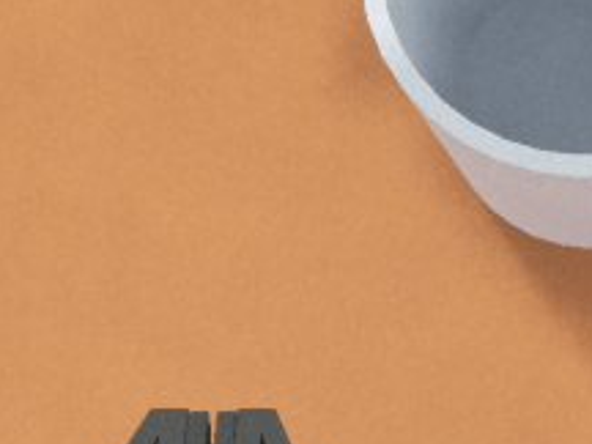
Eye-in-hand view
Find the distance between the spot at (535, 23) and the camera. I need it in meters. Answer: 0.273 m
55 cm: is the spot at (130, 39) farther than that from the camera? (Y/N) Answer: N
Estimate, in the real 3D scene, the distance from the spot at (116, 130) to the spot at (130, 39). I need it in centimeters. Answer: 2.3 cm
